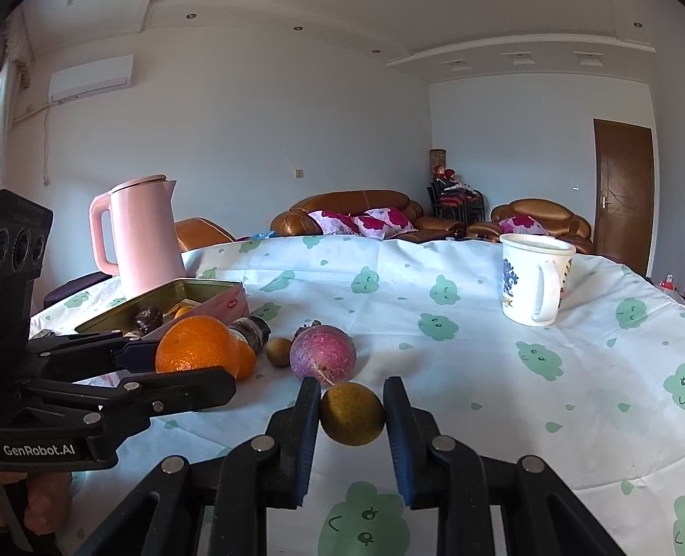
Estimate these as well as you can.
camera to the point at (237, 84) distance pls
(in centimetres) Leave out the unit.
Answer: 241
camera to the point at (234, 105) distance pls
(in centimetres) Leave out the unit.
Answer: 245
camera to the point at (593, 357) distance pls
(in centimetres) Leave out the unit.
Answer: 22
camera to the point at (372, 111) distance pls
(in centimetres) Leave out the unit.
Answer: 355
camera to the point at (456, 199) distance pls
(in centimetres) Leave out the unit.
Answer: 382
